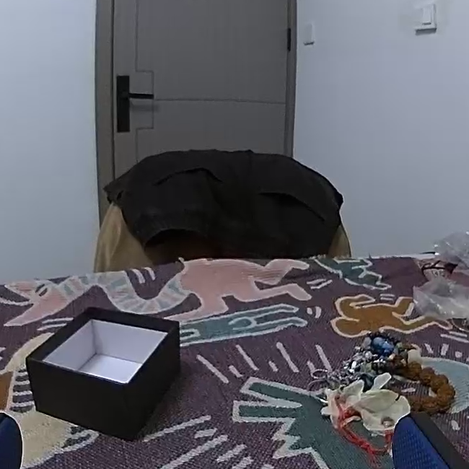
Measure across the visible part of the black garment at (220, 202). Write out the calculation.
True span ~ 48.6 cm
Endpoints: (108, 198), (339, 208)
Span in pixels = sqrt((339 - 108)**2 + (208 - 198)**2) = 231 px
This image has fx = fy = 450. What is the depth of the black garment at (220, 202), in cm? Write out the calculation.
Distance from the camera = focal length * true span / span in pixels = 450 * 48.6 / 231 = 94.7 cm
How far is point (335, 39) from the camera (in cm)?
151.1
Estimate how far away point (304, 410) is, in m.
0.40
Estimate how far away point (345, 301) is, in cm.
62.4
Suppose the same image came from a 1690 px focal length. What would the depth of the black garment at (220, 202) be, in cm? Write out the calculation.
Distance from the camera = focal length * true span / span in pixels = 1690 * 48.6 / 231 = 355.6 cm
